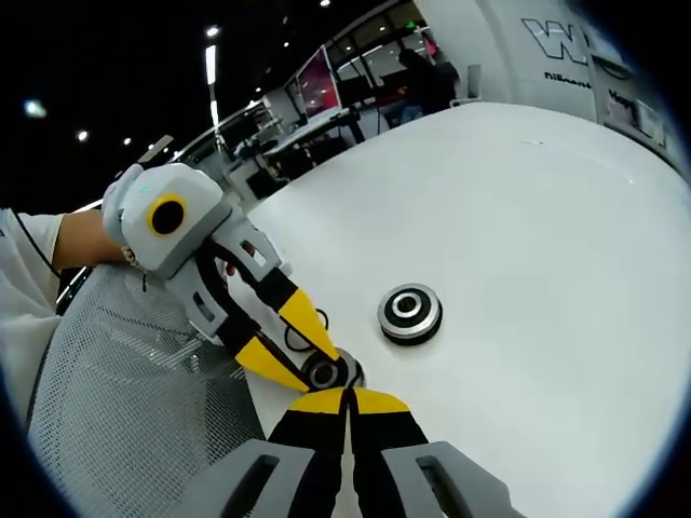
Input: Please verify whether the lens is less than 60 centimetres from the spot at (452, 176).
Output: yes
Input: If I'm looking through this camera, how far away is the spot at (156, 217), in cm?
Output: 9.6 centimetres
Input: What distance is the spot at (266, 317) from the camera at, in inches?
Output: 8.6 inches
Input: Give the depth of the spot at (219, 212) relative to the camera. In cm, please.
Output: 13.5 centimetres
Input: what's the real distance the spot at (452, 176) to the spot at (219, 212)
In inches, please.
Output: 11.1 inches
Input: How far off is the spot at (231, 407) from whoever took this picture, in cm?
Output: 16.2 centimetres
